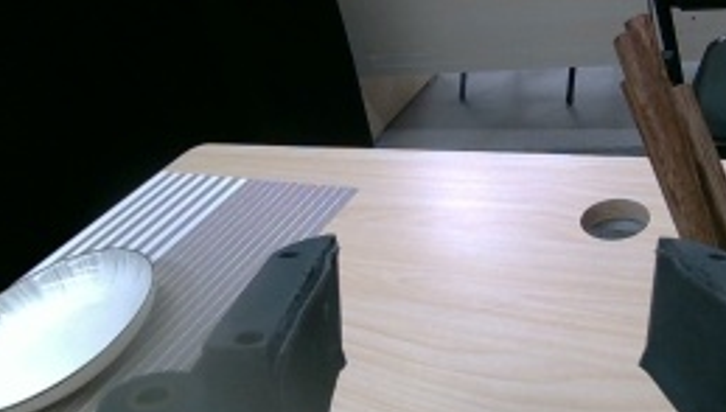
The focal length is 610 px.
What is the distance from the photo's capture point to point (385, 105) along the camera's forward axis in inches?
86.50

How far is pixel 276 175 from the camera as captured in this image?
2.187ft

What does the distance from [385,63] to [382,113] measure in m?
0.273

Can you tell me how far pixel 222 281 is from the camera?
1.740ft

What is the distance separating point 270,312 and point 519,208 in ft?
1.383

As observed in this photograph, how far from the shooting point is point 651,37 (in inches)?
6.26

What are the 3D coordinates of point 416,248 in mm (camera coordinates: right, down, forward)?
(43, 33, 479)

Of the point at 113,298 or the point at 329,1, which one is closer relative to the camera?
the point at 113,298

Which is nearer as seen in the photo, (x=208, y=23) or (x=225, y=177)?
(x=225, y=177)

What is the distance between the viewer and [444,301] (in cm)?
41.8

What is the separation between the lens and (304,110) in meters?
1.734

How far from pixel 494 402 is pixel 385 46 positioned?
1.679 metres

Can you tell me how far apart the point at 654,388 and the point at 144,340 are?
378mm

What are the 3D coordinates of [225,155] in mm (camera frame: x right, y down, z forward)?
(-159, -59, 752)

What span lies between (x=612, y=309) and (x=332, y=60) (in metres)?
1.323

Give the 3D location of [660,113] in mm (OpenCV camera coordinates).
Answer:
(76, -24, 149)

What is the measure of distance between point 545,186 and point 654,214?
0.096 meters

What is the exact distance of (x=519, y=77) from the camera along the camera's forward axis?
2219 mm

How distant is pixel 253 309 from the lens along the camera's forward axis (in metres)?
0.081

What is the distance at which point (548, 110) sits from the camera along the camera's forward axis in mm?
1953

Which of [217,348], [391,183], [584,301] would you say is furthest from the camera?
[391,183]

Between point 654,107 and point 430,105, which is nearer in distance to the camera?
point 654,107

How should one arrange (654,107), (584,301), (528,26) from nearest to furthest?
1. (654,107)
2. (584,301)
3. (528,26)
